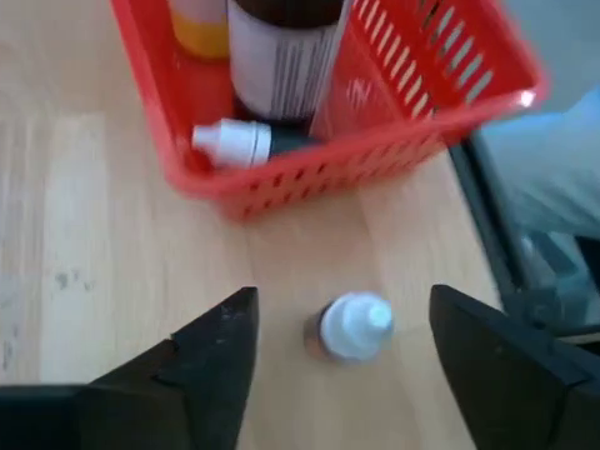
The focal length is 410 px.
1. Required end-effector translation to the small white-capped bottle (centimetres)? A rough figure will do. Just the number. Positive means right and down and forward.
[+0, +0, -1]
